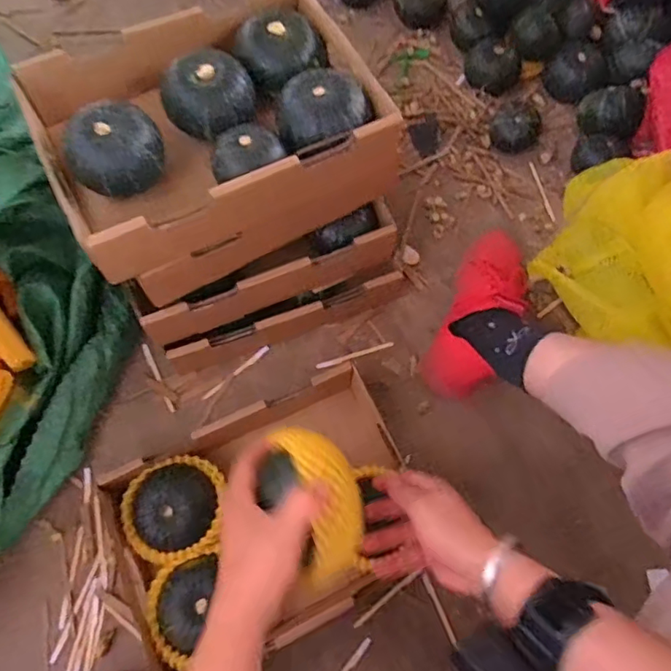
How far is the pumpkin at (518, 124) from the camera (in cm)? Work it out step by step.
Edge pixels: (515, 100), (515, 154)
True size ≈ 8.0 cm
Size in pixels = 154 − 100 = 54 px
Focal length ≈ 530 px
Depth = focal length × true size ÷ size in pixels = 530 × 8.0 ÷ 54 = 78.5 cm
